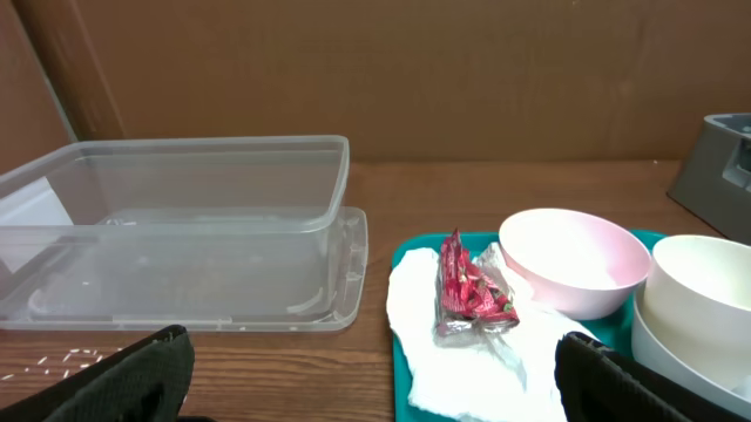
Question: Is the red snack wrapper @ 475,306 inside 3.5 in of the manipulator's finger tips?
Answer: nope

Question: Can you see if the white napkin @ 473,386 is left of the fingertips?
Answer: nope

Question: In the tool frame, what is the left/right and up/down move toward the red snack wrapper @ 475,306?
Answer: 3.1 in to the right, 4.9 in down

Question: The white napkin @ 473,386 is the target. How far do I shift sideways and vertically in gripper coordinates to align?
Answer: 2.5 in to the right, 5.6 in down

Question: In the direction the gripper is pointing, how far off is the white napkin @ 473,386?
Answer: roughly 4.1 in

